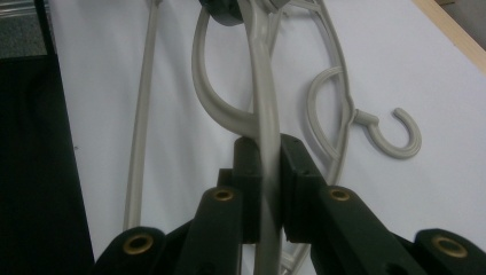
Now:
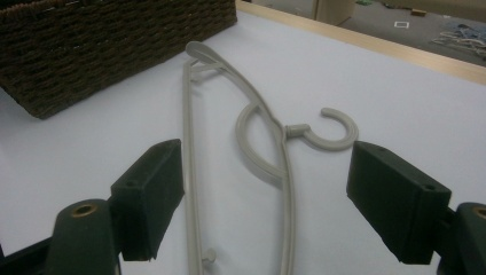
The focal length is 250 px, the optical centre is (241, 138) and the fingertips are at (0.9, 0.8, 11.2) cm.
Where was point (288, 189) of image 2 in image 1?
[335, 172]
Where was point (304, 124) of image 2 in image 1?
[375, 116]
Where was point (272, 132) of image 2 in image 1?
[340, 108]
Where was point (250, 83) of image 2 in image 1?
[339, 44]
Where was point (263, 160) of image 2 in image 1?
[321, 132]
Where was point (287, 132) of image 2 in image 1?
[355, 116]
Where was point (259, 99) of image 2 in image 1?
[342, 67]
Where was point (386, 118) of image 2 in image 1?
[452, 147]
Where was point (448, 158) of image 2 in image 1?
out of view
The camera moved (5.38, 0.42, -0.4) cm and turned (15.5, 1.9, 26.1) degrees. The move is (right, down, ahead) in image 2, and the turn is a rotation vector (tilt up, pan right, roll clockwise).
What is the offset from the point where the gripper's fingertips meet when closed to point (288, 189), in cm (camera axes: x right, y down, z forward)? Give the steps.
Same point in image 1: (335, 172)
Lens distortion: small
Corrected for the turn = (335, 172) rotated by (-15.5, -1.9, -26.1) degrees = (351, 195)
Shift in x = 351 - 288 = 63 px
Pixels from centre = 351 - 241 = 110 px
Depth = (focal length · move right - pixels from centre · move ahead) / shift = (250 · 5.38 - 110 · (-0.4)) / 63 = (1345 - (-44)) / 63 = 1389 / 63 = 22.0 cm
Right of the camera = (x - centre x) · depth / focal length = (288 - 241) · 22.0 / 250 = 4.1 cm
Down from the camera = (y - centre y) · depth / focal length = (189 - 138) · 22.0 / 250 = 4.5 cm
Offset = (right, down, depth) - fingertips = (4.1, 4.5, 22.0) - (0.9, 0.8, 11.2) = (3.2, 3.7, 10.8) cm
Is that point where the fingertips would close? no
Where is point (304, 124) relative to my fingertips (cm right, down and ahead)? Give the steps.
Same point in image 1: (375, 116)
Lens distortion: small
Corrected for the turn = (375, 116) rotated by (-15.5, -1.9, -26.1) degrees = (355, 128)
Shift in x = 355 - 304 = 51 px
Pixels from centre = 355 - 241 = 114 px
Depth = (focal length · move right - pixels from centre · move ahead) / shift = (250 · 5.38 - 114 · (-0.4)) / 51 = (1345 - (-45.6)) / 51 = 1390.6 / 51 = 27.3 cm
Right of the camera = (x - centre x) · depth / focal length = (304 - 241) · 27.3 / 250 = 6.9 cm
Down from the camera = (y - centre y) · depth / focal length = (124 - 138) · 27.3 / 250 = -1.5 cm
Offset = (right, down, depth) - fingertips = (6.9, -1.5, 27.3) - (0.9, 0.8, 11.2) = (6.0, -2.3, 16.1) cm
Is that point where the fingertips would close? no
